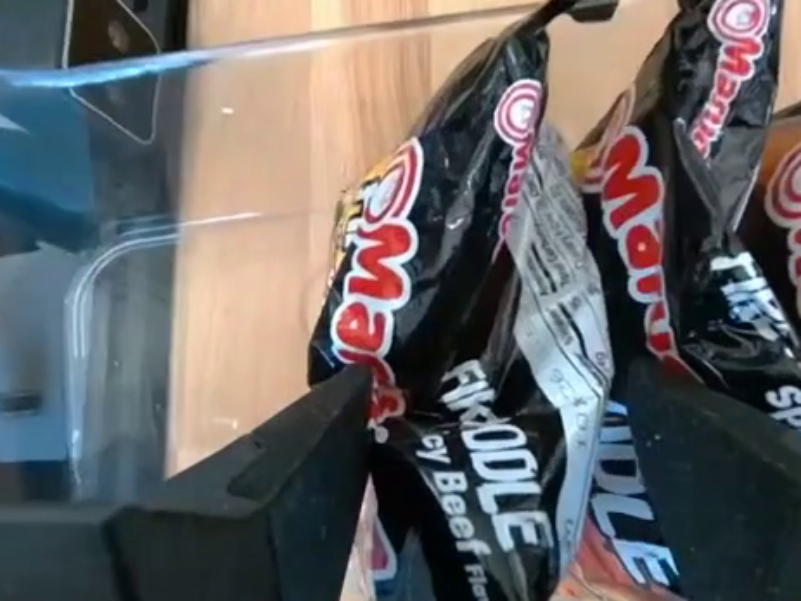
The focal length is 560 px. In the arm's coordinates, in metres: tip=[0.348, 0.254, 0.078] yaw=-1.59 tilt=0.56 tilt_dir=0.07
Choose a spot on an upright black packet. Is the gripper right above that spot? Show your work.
Upright black packet: at (487, 333)
Going straight down, the gripper lands at: (497, 396)
Error right in the image ≈ -0.002 m
Error up in the image ≈ 0.010 m
Image right, in the arm's axes = (cos(yaw), sin(yaw)) = (cos(-1.59), sin(-1.59)) = (-0.019, -1.000)
Image up, in the arm's axes = (-sin(yaw), cos(yaw)) = (1.000, -0.019)
Move = error right * image right + error up * image up = -0.002 * (-0.019, -1.000) + 0.010 * (1.000, -0.019) = (0.010, 0.002) m
New position = tip + move = (0.348, 0.254) + (0.010, 0.002) = (0.358, 0.256) m
Length of the move = sqrt(0.010^2 + 0.002^2) = 0.010 m
Lined up (within 0.02 m)? 0.010 < 0.02, so yes
